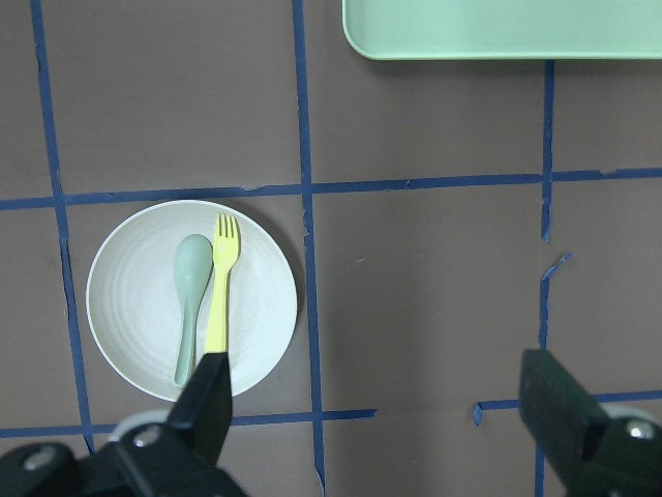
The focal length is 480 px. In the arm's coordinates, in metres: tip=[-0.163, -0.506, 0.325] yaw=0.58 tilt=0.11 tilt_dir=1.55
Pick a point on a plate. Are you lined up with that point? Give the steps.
Plate: pixel (131, 302)
Spot straight below the gripper: (339, 247)
Offset right in the picture ≈ -0.204 m
Offset up in the picture ≈ -0.052 m
Picture right, in the arm's axes = (cos(yaw), sin(yaw)) = (cos(0.58), sin(0.58)) = (0.836, 0.548)
Picture up, in the arm's axes = (-sin(yaw), cos(yaw)) = (-0.548, 0.836)
Move = offset right × picture right + offset up × picture up = -0.204 × (0.836, 0.548) + (-0.052) × (-0.548, 0.836) = (-0.142, -0.155) m
New position = tip + move = (-0.163, -0.506) + (-0.142, -0.155) = (-0.305, -0.661) m
Distance to move = √((-0.142)² + (-0.155)²) = 0.210 m
Lined up (within 0.02 m)? 0.210 ≥ 0.02, so no
